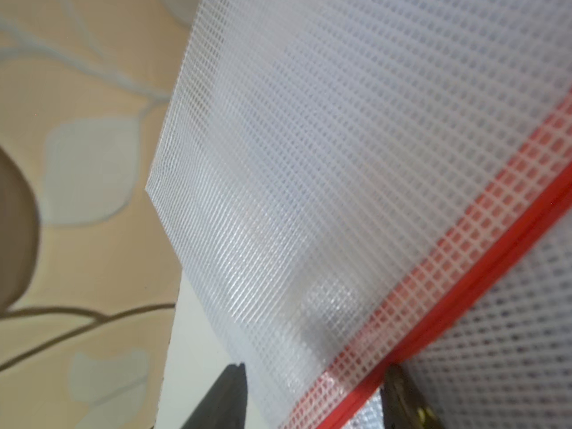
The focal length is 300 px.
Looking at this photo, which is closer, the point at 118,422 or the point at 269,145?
the point at 269,145

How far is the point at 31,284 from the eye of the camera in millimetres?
183

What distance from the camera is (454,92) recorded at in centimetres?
7.6

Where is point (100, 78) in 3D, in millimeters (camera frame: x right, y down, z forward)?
(-97, -67, 167)

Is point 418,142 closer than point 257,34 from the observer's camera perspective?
Yes

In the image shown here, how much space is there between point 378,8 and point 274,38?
0.044m

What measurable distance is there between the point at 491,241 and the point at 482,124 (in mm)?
29

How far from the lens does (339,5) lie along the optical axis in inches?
3.80

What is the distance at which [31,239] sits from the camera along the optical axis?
0.572 feet

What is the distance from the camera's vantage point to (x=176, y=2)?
17.7 cm

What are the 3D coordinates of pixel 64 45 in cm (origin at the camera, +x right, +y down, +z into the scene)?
(-10.5, -7.6, 15.3)

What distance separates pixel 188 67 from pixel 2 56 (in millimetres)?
75

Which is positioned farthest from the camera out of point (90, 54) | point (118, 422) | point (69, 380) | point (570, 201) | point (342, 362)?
point (118, 422)

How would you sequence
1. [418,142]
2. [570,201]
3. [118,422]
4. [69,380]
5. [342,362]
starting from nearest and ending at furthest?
1. [570,201]
2. [418,142]
3. [342,362]
4. [69,380]
5. [118,422]

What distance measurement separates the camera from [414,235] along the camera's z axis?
0.286 ft

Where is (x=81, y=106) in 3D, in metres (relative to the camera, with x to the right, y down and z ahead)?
(-0.105, -0.053, 0.167)

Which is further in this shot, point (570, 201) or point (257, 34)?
point (257, 34)

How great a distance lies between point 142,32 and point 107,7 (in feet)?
0.059

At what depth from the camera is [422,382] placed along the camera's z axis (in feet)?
0.292

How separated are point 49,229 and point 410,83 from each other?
195 mm

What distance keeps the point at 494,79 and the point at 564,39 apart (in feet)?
0.048

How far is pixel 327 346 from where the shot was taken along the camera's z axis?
0.109 m

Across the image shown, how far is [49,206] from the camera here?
6.84 inches
